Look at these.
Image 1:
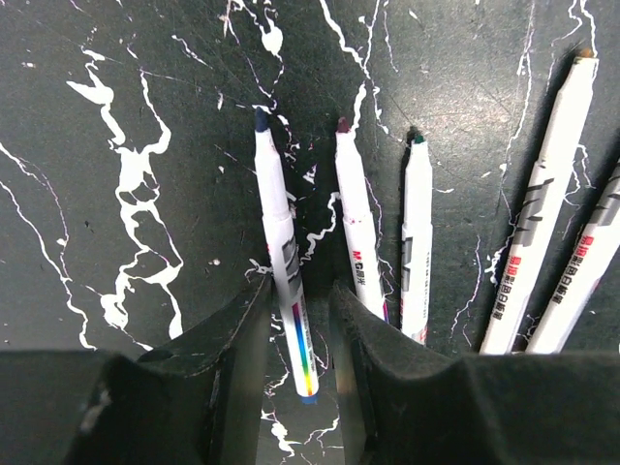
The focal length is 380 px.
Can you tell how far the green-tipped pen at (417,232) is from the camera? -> 12.5cm
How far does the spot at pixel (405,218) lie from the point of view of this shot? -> 12.6cm
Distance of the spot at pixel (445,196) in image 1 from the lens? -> 12.6cm
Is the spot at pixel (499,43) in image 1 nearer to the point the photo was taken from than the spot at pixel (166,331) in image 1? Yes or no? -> yes
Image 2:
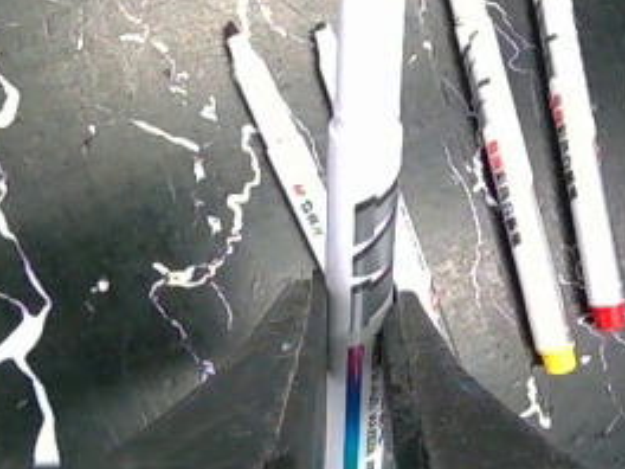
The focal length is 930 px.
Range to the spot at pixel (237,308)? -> 24.5cm
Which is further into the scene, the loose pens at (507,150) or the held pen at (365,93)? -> the loose pens
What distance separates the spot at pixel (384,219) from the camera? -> 13.0cm
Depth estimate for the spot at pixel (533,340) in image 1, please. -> 15.2cm
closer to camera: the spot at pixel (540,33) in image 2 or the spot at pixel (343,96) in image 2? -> the spot at pixel (343,96) in image 2
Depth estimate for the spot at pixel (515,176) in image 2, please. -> 24.7cm
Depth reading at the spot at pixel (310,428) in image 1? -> 20.6cm
